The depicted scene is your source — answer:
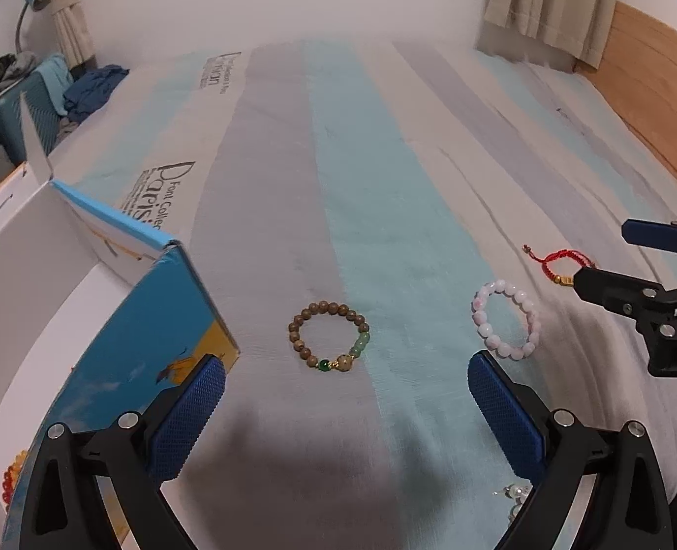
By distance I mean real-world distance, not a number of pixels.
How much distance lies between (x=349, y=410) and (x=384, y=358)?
0.047m

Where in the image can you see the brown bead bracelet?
(329, 336)

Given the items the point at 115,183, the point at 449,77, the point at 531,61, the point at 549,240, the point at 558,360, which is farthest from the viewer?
the point at 531,61

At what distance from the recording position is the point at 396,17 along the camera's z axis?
754mm

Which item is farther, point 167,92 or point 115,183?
point 167,92

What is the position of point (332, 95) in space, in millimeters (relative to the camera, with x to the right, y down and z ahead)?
(-14, -368, 542)

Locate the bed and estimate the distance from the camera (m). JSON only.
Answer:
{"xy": [397, 148], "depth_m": 0.417}

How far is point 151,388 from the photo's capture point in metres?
0.130

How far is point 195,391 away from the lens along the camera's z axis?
3.33 inches

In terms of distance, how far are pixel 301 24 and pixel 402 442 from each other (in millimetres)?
1112

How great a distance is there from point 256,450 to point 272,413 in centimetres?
2.9

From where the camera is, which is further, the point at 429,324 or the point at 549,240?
the point at 549,240

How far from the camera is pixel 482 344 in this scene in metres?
0.224

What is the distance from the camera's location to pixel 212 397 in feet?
0.318

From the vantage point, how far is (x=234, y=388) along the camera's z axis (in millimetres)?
199

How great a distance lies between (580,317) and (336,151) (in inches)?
14.65

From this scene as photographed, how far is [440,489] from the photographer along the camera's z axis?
0.519 feet

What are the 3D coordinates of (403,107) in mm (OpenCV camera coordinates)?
(126, -327, 518)

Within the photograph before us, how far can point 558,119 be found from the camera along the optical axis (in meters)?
0.616
